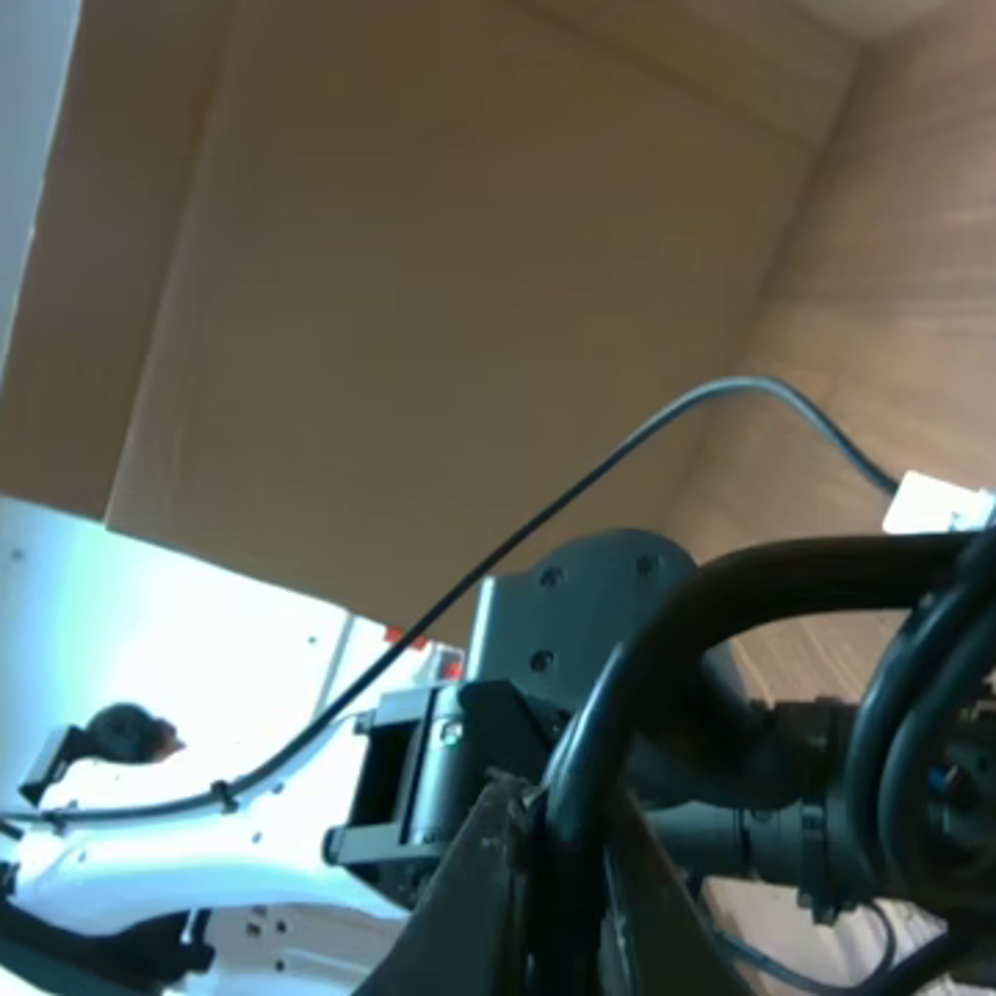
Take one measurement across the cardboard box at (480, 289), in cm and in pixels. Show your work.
True size ≈ 73.5 cm
Edges: (44, 196), (733, 344)
Size in pixels = √((733 - 44)² + (344 - 196)²) = 705 px
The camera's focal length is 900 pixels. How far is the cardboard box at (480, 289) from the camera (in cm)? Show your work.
Depth = focal length × true size / size in pixels = 900 × 73.5 / 705 = 93.8 cm
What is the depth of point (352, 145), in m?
0.912
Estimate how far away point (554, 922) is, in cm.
8.5
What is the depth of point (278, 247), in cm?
93.4
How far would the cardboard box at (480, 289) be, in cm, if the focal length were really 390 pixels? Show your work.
Depth = focal length × true size / size in pixels = 390 × 73.5 / 705 = 40.7 cm
